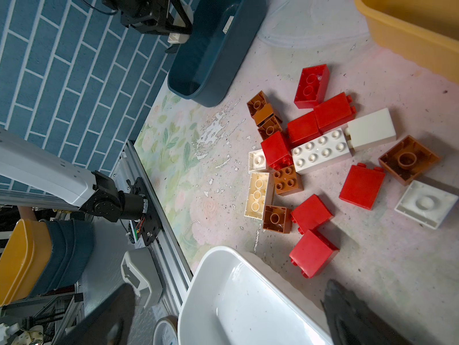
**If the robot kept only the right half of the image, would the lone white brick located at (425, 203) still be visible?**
yes

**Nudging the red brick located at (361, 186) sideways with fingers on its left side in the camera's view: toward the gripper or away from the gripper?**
away from the gripper

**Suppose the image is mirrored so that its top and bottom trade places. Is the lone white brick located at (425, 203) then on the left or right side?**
right

